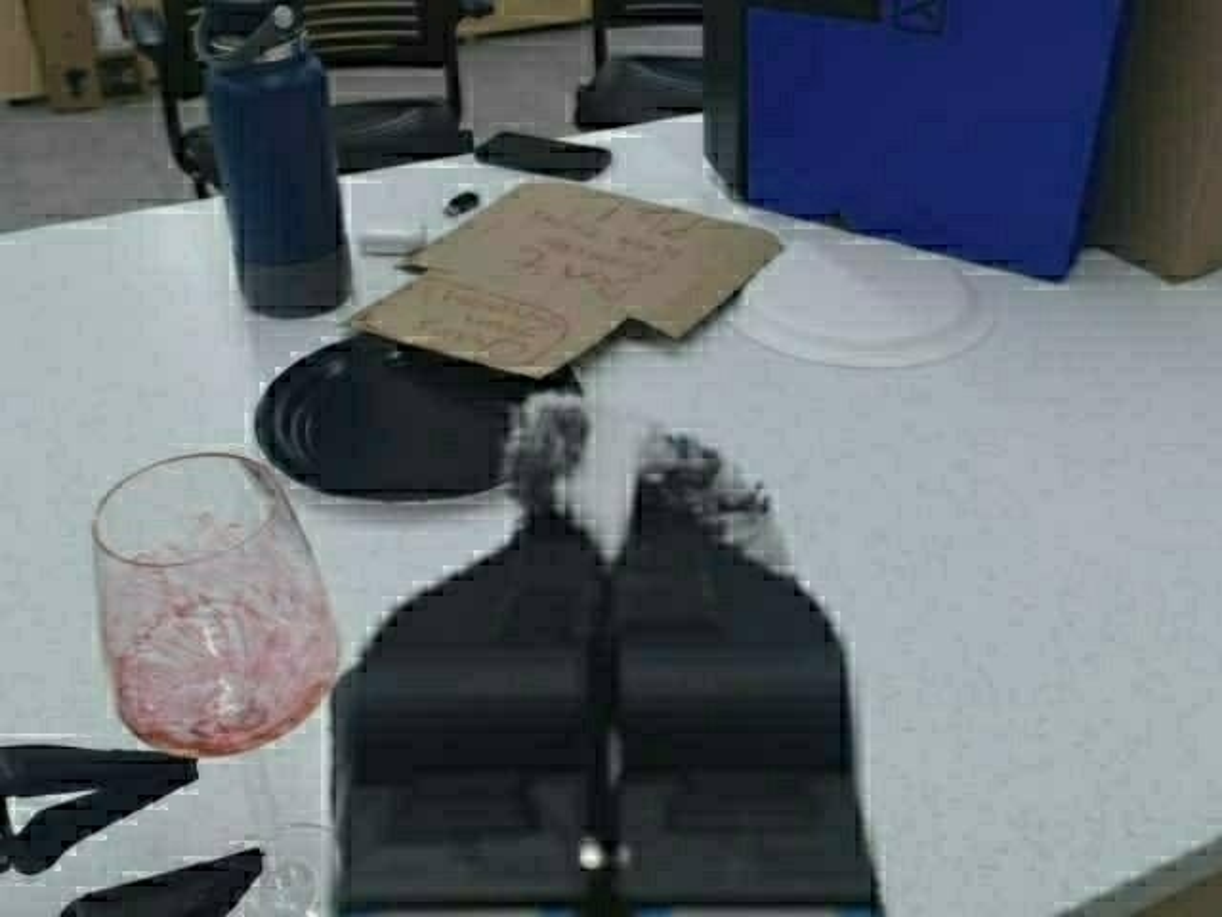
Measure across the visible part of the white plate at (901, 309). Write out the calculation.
True size ≈ 18.5 cm
Opposite edges: (749, 288), (987, 322)
Apparent size = sqrt((987 - 749)^2 + (322 - 288)^2) = 240 px
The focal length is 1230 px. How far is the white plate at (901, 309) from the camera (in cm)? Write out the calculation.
Depth = focal length * true size / apparent size = 1230 * 18.5 / 240 = 94.8 cm
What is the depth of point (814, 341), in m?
0.912
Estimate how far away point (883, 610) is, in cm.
67.8
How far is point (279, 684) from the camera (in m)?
0.421
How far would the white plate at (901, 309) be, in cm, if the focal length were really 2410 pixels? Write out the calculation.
Depth = focal length * true size / apparent size = 2410 * 18.5 / 240 = 185.8 cm
